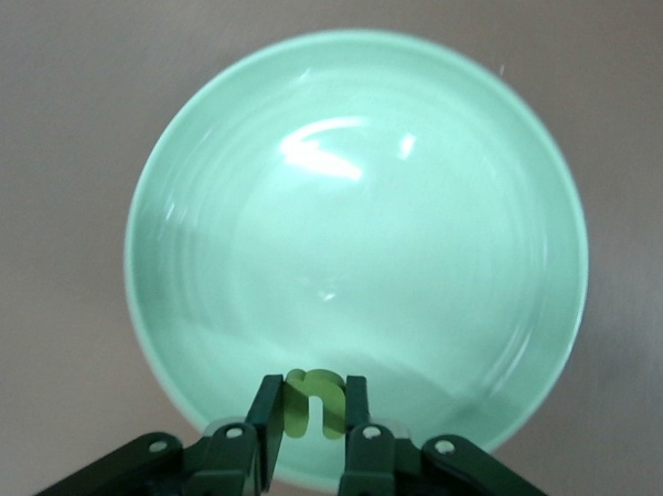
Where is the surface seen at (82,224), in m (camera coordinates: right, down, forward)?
(-0.130, -0.012, 0.225)

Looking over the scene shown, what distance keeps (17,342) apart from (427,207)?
233mm

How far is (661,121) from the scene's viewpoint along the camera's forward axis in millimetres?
184

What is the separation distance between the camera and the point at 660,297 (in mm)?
191

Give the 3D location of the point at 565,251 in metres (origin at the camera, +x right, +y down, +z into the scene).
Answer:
(0.097, 0.002, 0.174)

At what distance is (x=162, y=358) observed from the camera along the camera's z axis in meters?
0.201

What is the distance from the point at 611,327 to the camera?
0.195m

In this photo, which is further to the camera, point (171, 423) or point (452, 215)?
point (171, 423)

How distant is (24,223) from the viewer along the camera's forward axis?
229 millimetres

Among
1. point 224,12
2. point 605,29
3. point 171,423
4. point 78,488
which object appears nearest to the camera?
point 78,488

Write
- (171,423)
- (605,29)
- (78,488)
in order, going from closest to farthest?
(78,488) < (605,29) < (171,423)

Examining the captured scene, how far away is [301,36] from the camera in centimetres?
20.1

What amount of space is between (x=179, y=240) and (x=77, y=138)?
0.078 metres

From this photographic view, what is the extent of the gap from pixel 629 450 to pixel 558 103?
0.168m

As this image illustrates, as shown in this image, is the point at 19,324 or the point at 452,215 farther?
the point at 19,324

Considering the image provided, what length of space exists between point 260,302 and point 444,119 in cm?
12.2

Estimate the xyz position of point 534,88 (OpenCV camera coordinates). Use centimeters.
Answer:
(9.1, -7.1, 18.9)

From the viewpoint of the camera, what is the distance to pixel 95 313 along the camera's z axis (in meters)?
0.230

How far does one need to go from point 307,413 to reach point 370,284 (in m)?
0.071

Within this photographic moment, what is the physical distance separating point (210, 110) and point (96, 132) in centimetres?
7.2

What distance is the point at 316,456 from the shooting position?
0.658 feet

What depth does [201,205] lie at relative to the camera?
208 millimetres
